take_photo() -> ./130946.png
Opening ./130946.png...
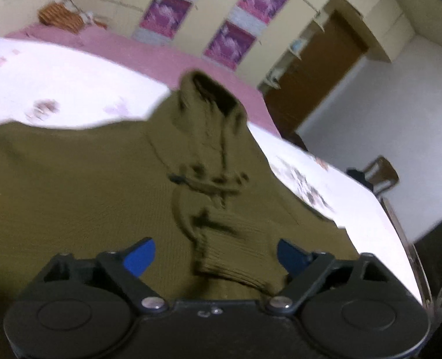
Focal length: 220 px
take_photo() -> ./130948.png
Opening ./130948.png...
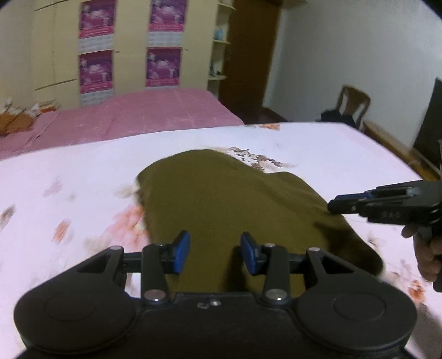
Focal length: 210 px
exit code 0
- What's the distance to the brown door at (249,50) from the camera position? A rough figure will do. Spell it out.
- Two hundred thirty-four centimetres.
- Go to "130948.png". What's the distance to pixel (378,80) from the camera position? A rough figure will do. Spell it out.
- One hundred thirty-three centimetres.
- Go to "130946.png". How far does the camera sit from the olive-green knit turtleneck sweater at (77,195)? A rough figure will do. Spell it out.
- Sixteen centimetres.
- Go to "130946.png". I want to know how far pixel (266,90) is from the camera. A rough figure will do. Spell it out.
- Two hundred sixty-two centimetres.
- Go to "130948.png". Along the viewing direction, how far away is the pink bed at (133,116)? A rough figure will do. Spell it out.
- One hundred sixteen centimetres.
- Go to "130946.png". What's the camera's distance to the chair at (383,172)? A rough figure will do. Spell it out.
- One hundred seventy-nine centimetres.
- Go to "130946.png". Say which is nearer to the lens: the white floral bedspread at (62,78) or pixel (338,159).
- The white floral bedspread at (62,78).
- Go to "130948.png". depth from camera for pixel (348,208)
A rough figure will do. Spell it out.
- Twenty centimetres.
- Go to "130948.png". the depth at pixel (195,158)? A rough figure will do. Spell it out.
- Twenty-seven centimetres.
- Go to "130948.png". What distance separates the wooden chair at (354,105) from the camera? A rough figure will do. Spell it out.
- One hundred sixty-six centimetres.
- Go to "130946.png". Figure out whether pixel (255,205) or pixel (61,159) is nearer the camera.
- Pixel (61,159).
